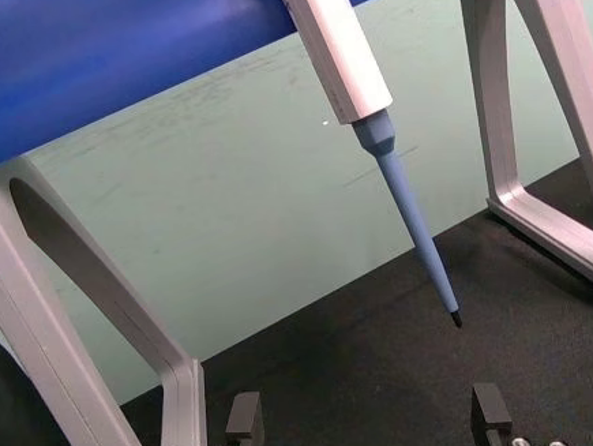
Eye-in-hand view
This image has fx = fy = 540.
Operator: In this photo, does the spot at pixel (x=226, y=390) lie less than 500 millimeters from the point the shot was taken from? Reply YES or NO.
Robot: YES.
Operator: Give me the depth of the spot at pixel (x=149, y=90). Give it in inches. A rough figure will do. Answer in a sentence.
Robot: Seen from the camera, the spot at pixel (x=149, y=90) lies at a depth of 9 inches.
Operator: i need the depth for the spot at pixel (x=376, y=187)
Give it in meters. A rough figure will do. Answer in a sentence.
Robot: The camera is separated from the spot at pixel (x=376, y=187) by 0.75 meters.
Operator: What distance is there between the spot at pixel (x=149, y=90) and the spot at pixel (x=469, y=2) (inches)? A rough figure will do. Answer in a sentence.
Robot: The straight-line distance between the spot at pixel (x=149, y=90) and the spot at pixel (x=469, y=2) is 8 inches.
